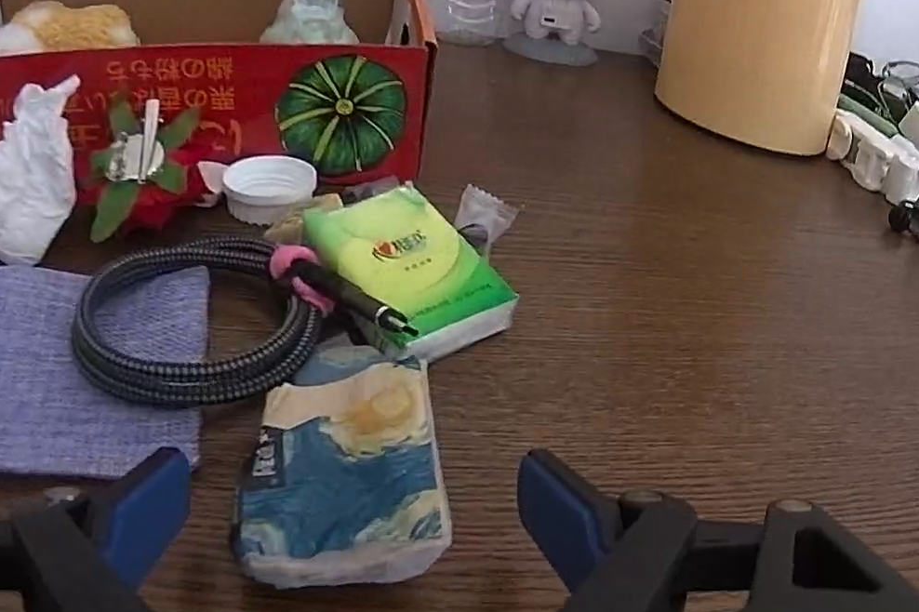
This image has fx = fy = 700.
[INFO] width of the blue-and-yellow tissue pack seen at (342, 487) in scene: 1.8in.
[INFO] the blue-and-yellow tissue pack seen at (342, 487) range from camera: 6.1in.
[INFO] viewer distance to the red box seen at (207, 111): 11.8in.
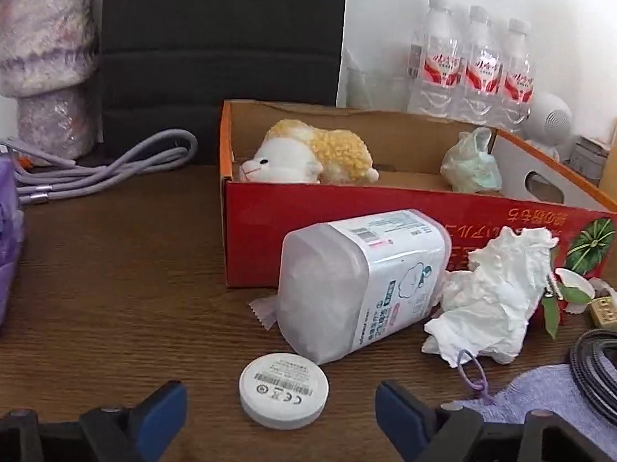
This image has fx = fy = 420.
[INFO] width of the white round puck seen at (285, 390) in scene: 1.6in.
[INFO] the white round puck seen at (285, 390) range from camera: 7.1in.
